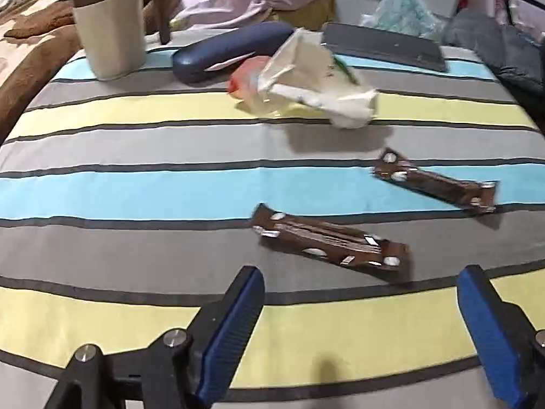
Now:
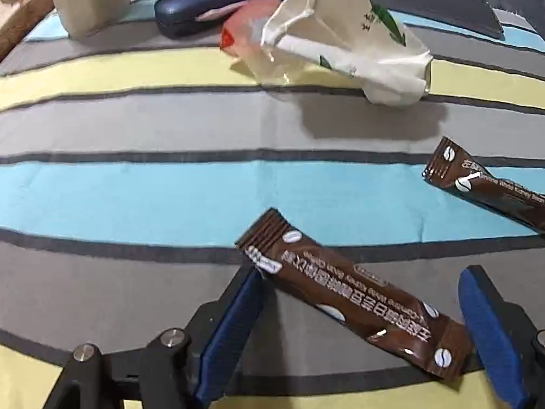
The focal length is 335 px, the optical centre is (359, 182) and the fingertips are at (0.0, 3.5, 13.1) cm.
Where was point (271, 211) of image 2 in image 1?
[262, 206]
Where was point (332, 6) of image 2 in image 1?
[306, 61]
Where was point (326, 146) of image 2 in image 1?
[305, 157]
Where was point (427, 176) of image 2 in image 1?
[374, 173]
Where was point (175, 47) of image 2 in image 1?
[191, 91]
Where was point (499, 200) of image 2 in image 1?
[427, 186]
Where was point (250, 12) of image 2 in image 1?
[249, 67]
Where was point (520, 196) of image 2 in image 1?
[442, 181]
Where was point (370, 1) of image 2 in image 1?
[332, 56]
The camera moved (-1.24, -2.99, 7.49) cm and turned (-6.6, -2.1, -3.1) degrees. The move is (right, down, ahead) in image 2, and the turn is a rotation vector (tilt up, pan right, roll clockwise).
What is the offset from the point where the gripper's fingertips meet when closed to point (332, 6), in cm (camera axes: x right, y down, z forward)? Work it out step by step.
In image 1: (306, 61)
Lens distortion: too large to triangulate
Estimated depth: about 16.8 cm
Right of the camera: about -1.5 cm
Down from the camera: about -9.8 cm
Offset = (right, down, depth) - fingertips = (-1.5, -9.8, 16.8) - (0.0, 3.5, 13.1) = (-1.5, -13.3, 3.7) cm
Between the fingers? no
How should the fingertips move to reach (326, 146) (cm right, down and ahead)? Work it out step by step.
In image 1: (305, 157)
Lens distortion: small
Without the rotation = (305, 157) rotated by (6.6, 2.1, 3.1) degrees = (319, 115)
Shift in y = 115 - 146 = -31 px
Pixels from centre = 115 - 182 = -67 px
Depth = (focal length * move down - pixels from centre * move ahead) / shift = (335 * (-2.99) - (-67) * 7.49) / (-31) = (-1001.65 - (-501.83)) / (-31) = -499.82 / (-31) = 16.1 cm
Right of the camera = (x - centre x) * depth / focal length = (326 - 359) * 16.1 / 335 = -1.6 cm
Down from the camera = (y - centre y) * depth / focal length = (146 - 182) * 16.1 / 335 = -1.7 cm
Offset = (right, down, depth) - fingertips = (-1.6, -1.7, 16.1) - (0.0, 3.5, 13.1) = (-1.6, -5.2, 3.0) cm
Between the fingers? no
